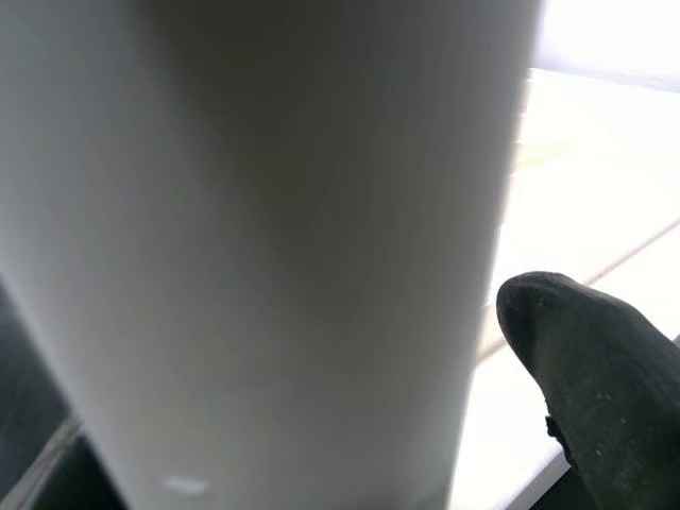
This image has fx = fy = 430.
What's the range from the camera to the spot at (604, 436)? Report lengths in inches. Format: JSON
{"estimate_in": 2.6}

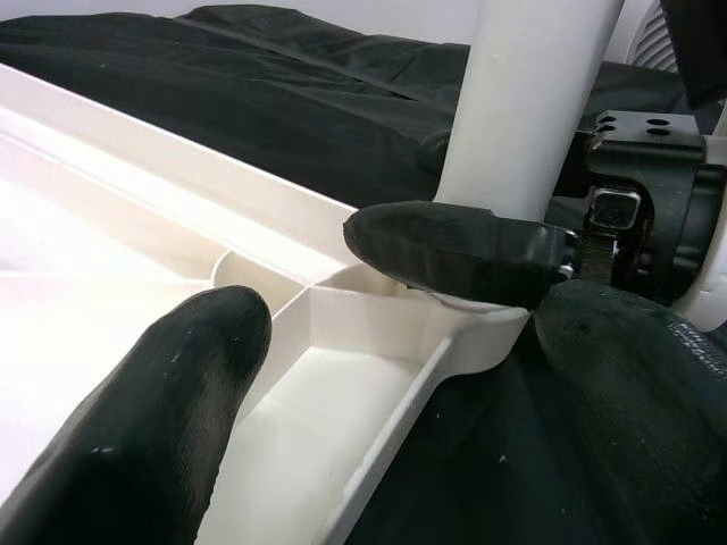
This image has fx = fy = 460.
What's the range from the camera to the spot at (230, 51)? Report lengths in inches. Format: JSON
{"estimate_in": 17.8}

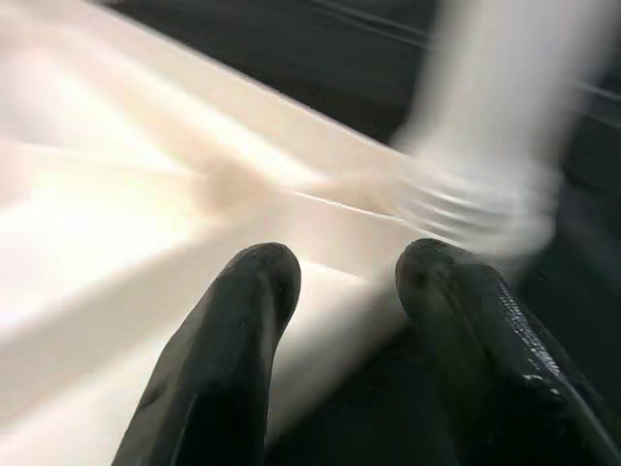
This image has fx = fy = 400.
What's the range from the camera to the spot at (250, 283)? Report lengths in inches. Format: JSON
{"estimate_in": 2.9}

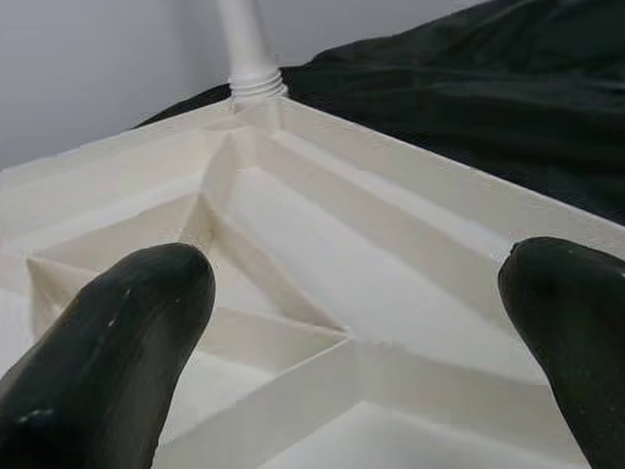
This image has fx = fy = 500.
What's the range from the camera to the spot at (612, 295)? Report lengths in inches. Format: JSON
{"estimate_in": 2.8}

